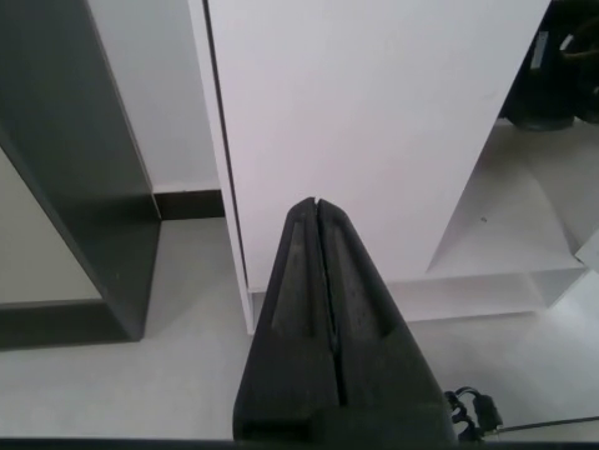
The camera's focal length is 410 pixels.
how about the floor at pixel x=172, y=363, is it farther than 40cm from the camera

Yes.

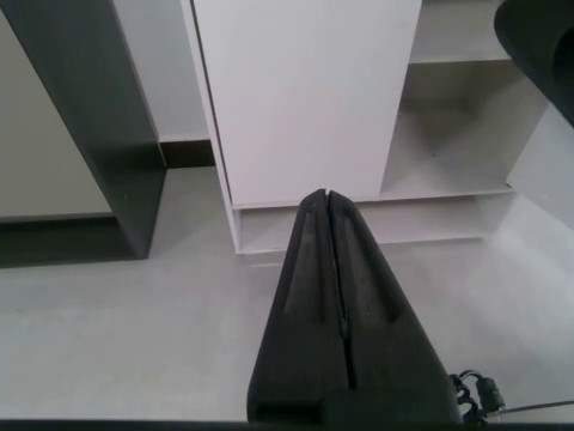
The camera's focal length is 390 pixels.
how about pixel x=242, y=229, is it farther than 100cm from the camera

No.

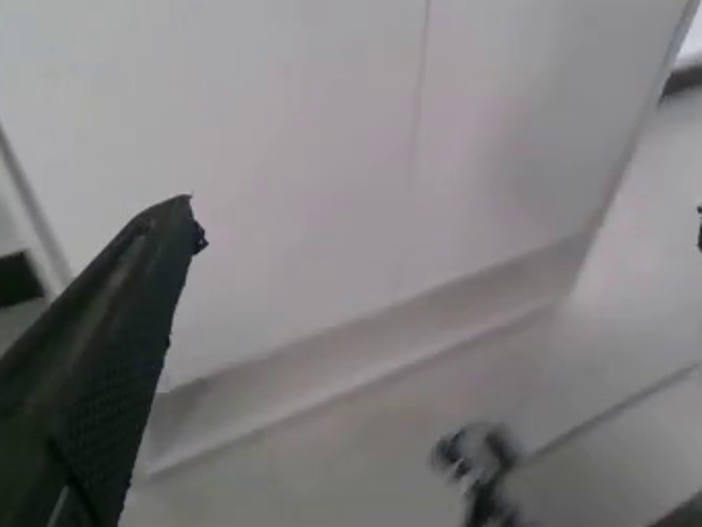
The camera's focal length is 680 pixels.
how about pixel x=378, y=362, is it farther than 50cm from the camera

Yes.

